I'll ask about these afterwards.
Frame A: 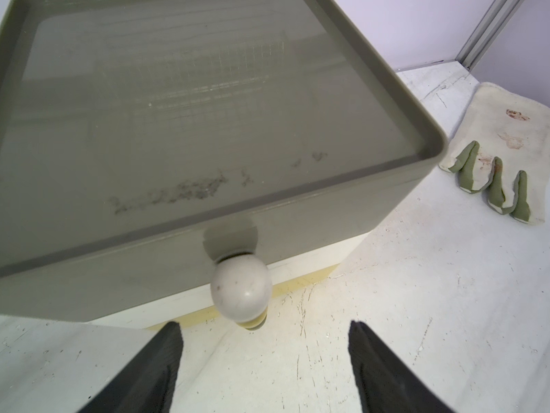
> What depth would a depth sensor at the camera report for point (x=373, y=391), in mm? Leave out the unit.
80
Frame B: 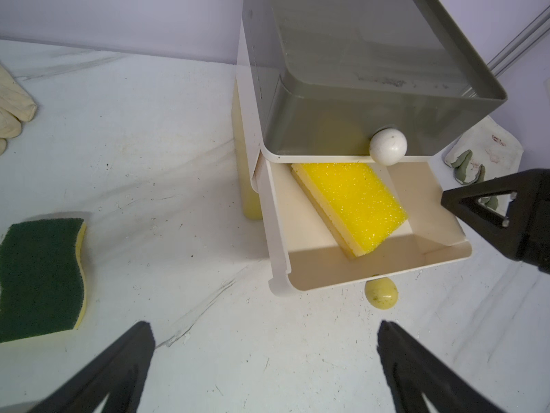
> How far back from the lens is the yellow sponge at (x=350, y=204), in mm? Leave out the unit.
235
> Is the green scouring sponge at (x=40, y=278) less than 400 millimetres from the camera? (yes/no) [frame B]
Yes
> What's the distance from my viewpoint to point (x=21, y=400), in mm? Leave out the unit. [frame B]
207
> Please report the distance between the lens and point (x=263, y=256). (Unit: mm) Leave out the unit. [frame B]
318
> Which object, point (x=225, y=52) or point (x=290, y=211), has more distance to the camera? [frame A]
point (x=225, y=52)
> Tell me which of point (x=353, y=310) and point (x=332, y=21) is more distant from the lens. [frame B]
point (x=353, y=310)
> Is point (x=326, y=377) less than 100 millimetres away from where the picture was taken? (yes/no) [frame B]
No
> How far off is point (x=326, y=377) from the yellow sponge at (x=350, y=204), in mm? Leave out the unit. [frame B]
196
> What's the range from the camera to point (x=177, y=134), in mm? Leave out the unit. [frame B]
360
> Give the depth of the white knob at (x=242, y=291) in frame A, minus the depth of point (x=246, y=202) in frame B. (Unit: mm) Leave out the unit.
-209
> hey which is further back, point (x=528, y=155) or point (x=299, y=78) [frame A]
point (x=528, y=155)
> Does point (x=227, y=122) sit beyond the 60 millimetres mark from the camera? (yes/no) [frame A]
Yes
